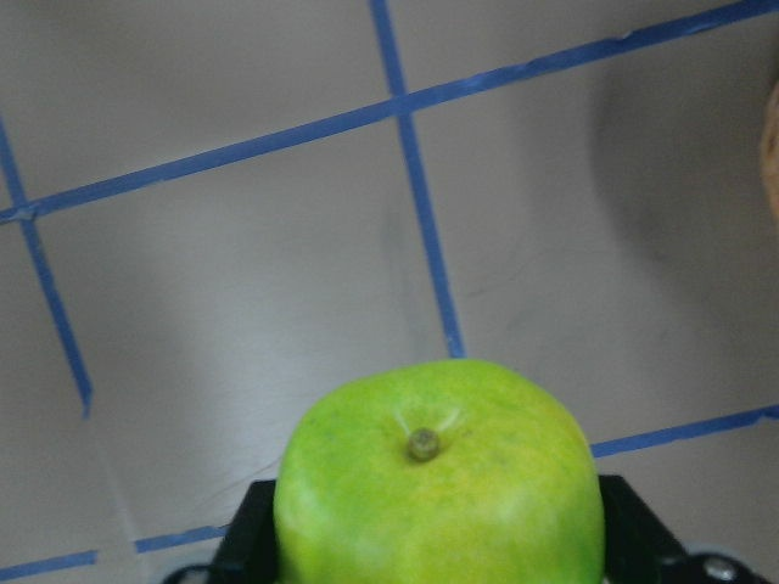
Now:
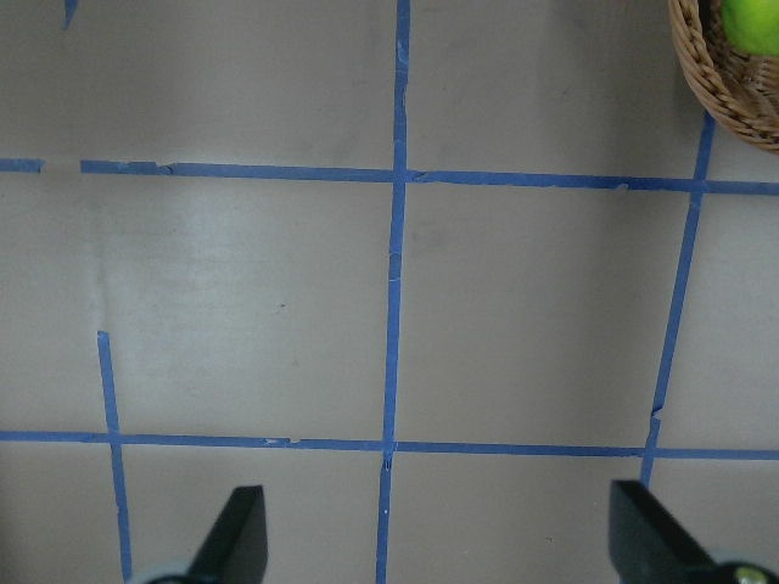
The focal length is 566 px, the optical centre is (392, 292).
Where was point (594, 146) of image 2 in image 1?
[717, 382]
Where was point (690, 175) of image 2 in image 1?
out of view
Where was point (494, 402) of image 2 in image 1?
out of view
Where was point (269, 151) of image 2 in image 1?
hidden
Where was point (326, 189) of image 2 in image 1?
hidden
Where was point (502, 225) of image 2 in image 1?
hidden
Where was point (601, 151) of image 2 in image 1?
[728, 385]
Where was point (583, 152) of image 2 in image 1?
[705, 392]
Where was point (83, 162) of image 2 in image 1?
[140, 540]
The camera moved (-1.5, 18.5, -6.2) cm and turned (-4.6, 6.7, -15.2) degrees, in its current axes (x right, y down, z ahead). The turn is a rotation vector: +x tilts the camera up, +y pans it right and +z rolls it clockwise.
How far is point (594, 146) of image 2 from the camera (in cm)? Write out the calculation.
Same point in image 1: (717, 382)
Lens distortion: small
Corrected for the turn = (717, 382) rotated by (4.6, -6.7, 15.2) degrees = (605, 401)
Parallax in y = 401 - 146 = 255 px
Pixels from centre = 401 - 292 = 109 px
Depth = (focal length × move down - pixels from centre × move ahead) / parallax = (566 × 18.5 - 109 × (-6.2)) / 255 = (10471 - (-675.8)) / 255 = 11146.8 / 255 = 43.7 cm
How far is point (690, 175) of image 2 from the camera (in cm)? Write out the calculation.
Same point in image 1: out of view, so can't triangulate
Depth ≈ 44.3 cm
